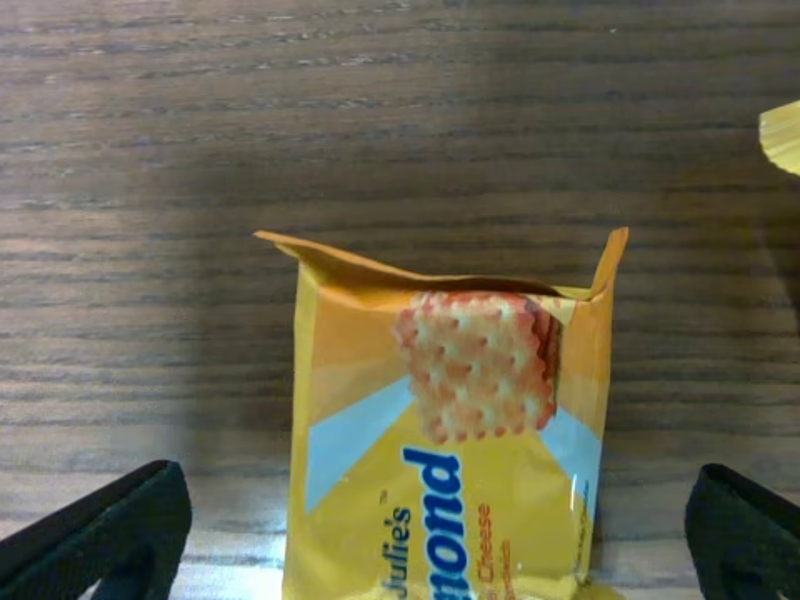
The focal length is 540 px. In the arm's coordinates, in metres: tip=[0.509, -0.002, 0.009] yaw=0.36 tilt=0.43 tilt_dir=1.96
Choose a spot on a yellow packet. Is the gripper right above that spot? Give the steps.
Yellow packet: at (450, 372)
Spot straight below the gripper: (428, 492)
Offset right in the image ≈ 0.004 m
Offset up in the image ≈ 0.023 m
Image right, in the arm's axes = (cos(yaw), sin(yaw)) = (cos(0.36), sin(0.36)) = (0.936, 0.352)
Image up, in the arm's axes = (-sin(yaw), cos(yaw)) = (-0.352, 0.936)
Move = offset right × image right + offset up × image up = 0.004 × (0.936, 0.352) + 0.023 × (-0.352, 0.936) = (-0.004, 0.023) m
Goal = tip + move = (0.509, -0.002) + (-0.004, 0.023) = (0.505, 0.021) m
Length of the move = √((-0.004)² + 0.023²) = 0.023 m
Lined up (within 0.02 m)? 0.023 ≥ 0.02, so no
